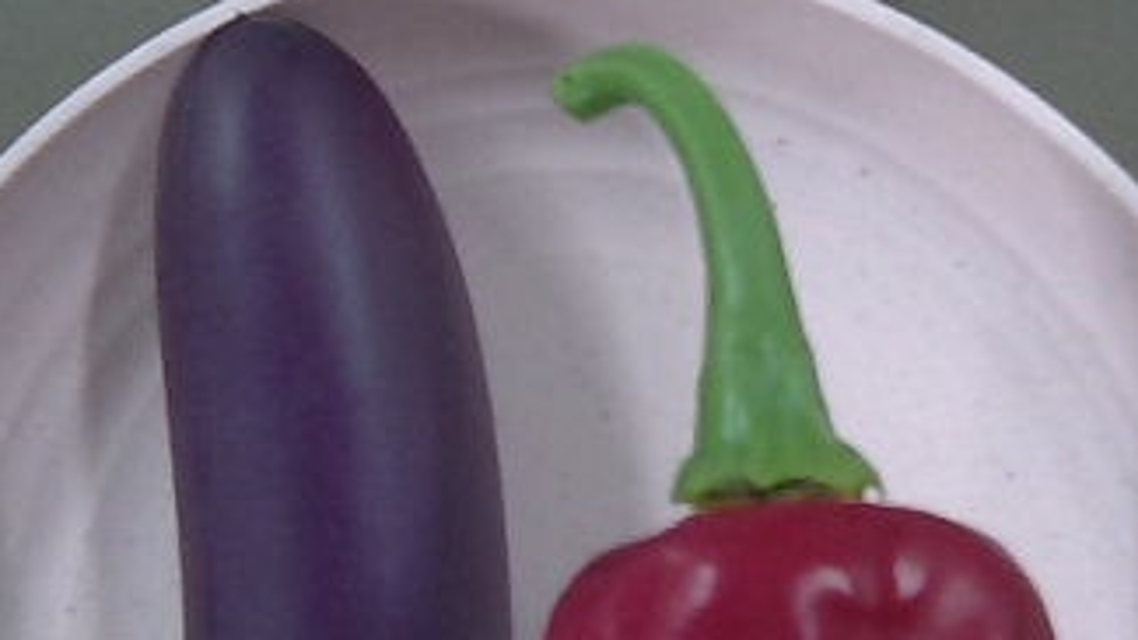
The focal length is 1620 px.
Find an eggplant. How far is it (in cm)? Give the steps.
Location: (320, 344)
Edge pixels: (185, 569), (507, 564)
Span in pixels = √((507 − 185)² + (569 − 564)²) = 322 px
Real span ≈ 3.8 cm
Depth = focal length × real span ÷ span in pixels = 1620 × 3.8 ÷ 322 = 19.1 cm
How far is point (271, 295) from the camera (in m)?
0.19
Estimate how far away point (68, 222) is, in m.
0.22
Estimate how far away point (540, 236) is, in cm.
22.8
